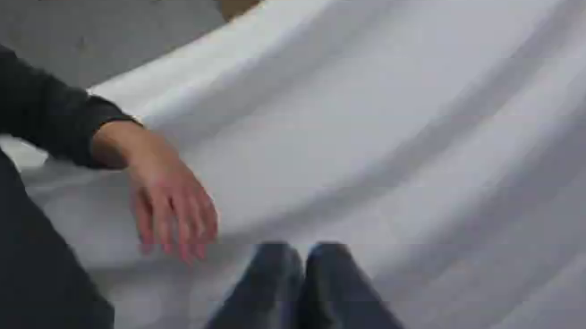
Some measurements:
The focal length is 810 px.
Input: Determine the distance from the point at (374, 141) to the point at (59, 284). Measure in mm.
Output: 481 millimeters.
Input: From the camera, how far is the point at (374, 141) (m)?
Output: 1.201 meters.
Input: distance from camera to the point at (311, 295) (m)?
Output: 0.100 meters.
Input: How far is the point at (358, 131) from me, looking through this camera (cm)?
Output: 120.4 centimeters.
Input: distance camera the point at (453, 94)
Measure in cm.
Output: 117.0 centimeters.
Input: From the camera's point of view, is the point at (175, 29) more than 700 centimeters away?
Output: No.
